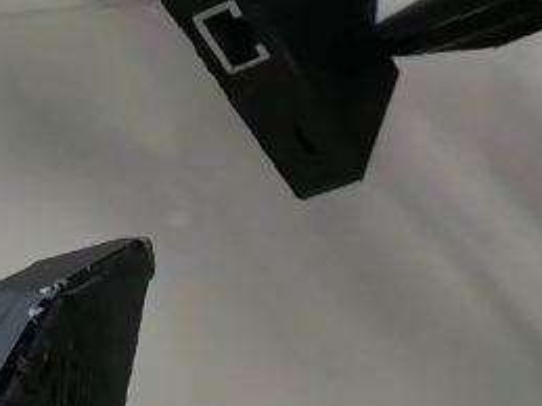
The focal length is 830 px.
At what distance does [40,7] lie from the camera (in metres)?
0.243

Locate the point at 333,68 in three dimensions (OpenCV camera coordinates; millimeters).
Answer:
(14, -31, 188)

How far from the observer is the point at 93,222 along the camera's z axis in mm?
189

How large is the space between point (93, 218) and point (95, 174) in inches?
0.56

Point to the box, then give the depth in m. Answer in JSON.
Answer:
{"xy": [287, 44], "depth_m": 0.176}

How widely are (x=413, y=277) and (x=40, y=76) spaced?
110 millimetres

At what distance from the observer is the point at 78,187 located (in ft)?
0.643

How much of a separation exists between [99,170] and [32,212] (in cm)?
2.0

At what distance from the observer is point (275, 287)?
190mm

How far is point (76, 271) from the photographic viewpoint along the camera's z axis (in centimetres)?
8.4

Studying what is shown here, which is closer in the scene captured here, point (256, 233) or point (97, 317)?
point (97, 317)

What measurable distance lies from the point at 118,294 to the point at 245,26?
0.095m

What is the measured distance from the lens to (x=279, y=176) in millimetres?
214

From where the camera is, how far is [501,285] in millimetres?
213

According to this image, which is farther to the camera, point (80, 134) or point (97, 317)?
point (80, 134)

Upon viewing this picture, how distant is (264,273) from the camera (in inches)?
7.55

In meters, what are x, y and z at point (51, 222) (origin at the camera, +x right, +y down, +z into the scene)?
(-0.048, 0.004, 0.187)

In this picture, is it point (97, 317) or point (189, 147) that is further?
point (189, 147)
